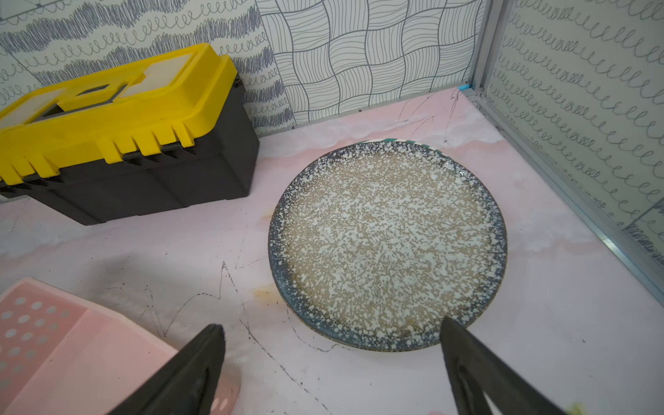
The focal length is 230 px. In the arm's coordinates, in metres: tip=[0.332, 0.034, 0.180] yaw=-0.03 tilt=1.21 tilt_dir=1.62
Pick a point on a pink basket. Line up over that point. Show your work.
Pink basket: at (79, 356)
Going straight down, the gripper lands at: (363, 388)
Gap right in the image ≈ -0.344 m
Gap up in the image ≈ 0.031 m
Image right, in the arm's axes = (cos(yaw), sin(yaw)) = (cos(-0.03), sin(-0.03)) = (1.000, -0.030)
Image up, in the arm's axes = (-sin(yaw), cos(yaw)) = (0.030, 1.000)
Move = gap right × image right + gap up × image up = -0.344 × (1.000, -0.030) + 0.031 × (0.030, 1.000) = (-0.343, 0.041) m
Goal = tip + move = (0.332, 0.034) + (-0.343, 0.041) = (-0.011, 0.075) m
Distance to move = √((-0.343)² + 0.041²) = 0.345 m
Lined up before moving (within 0.02 m)? 0.345 ≥ 0.02, so no
